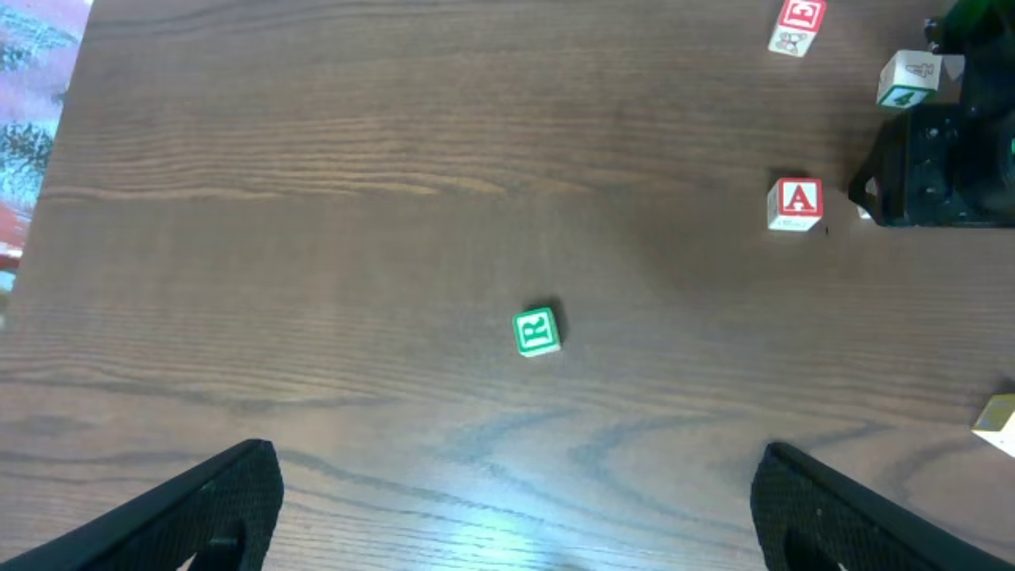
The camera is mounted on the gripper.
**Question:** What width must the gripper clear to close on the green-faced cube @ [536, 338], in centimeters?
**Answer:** 3.1

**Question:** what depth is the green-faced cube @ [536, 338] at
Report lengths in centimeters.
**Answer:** 38.6

